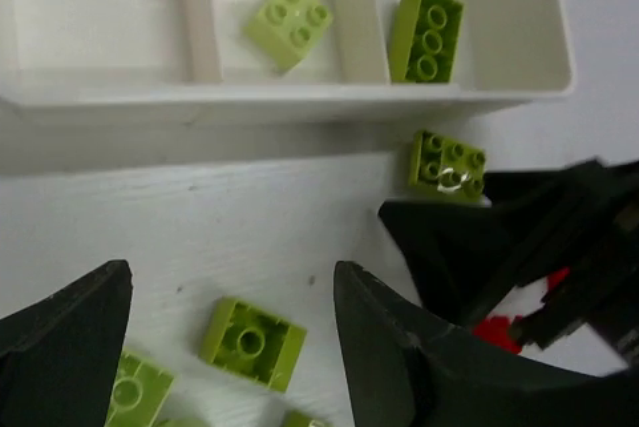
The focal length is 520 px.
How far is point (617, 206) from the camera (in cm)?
18.2
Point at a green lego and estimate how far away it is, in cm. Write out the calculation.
Position in the image: (249, 341)
Edge pixels: (210, 327), (296, 360)
Apparent span = sqrt((296 - 210)^2 + (360 - 327)^2) = 92 px
Physical span: about 4.4 cm
Depth = focal length * physical span / apparent span = 520 * 4.4 / 92 = 24.9 cm
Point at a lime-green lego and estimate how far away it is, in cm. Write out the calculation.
Position in the image: (425, 24)
Edge pixels: (392, 29), (457, 39)
Apparent span = sqrt((457 - 392)^2 + (39 - 29)^2) = 66 px
Physical span: about 3.8 cm
Depth = focal length * physical span / apparent span = 520 * 3.8 / 66 = 29.9 cm
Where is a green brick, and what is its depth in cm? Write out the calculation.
Position in the image: (447, 166)
Edge pixels: (439, 194), (455, 141)
Apparent span = sqrt((455 - 439)^2 + (194 - 141)^2) = 55 px
Physical span: about 3.1 cm
Depth = focal length * physical span / apparent span = 520 * 3.1 / 55 = 29.3 cm
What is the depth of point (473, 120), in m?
0.326
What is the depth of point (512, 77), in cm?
30.7
